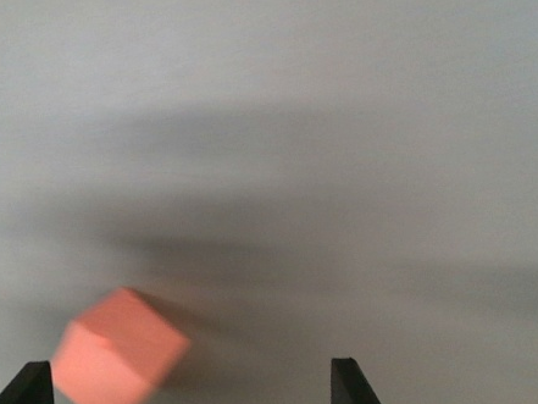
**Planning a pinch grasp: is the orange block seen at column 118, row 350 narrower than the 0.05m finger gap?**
No.

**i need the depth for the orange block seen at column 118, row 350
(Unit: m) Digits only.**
0.30

